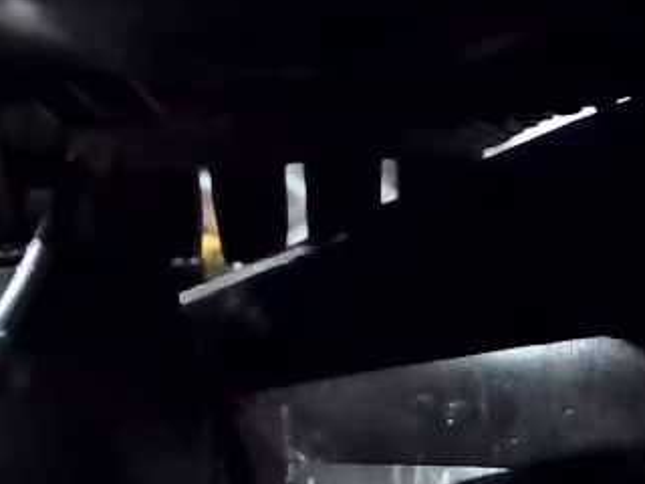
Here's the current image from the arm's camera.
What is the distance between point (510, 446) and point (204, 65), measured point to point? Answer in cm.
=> about 9.1 centimetres
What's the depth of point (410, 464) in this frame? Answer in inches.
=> about 4.8 inches
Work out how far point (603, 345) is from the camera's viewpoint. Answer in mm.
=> about 110 millimetres
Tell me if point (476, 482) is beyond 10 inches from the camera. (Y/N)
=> N
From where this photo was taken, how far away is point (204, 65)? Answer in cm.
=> about 5.8 centimetres
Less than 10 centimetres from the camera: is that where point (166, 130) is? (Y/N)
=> Y
